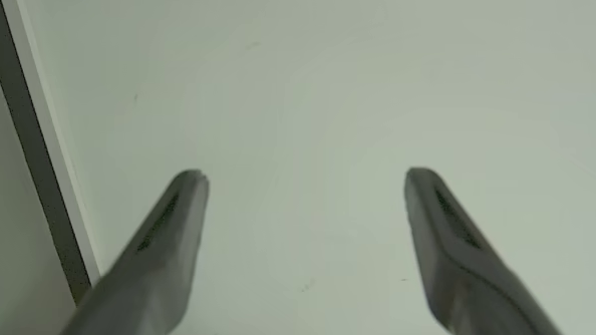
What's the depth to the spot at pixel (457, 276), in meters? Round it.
~0.08 m

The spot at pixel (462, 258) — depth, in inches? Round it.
~3 in

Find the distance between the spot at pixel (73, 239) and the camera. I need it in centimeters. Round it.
~83 cm

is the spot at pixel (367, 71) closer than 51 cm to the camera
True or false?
false

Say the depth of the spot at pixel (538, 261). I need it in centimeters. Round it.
~78 cm

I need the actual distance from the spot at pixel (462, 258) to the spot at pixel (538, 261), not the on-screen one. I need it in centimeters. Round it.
~80 cm

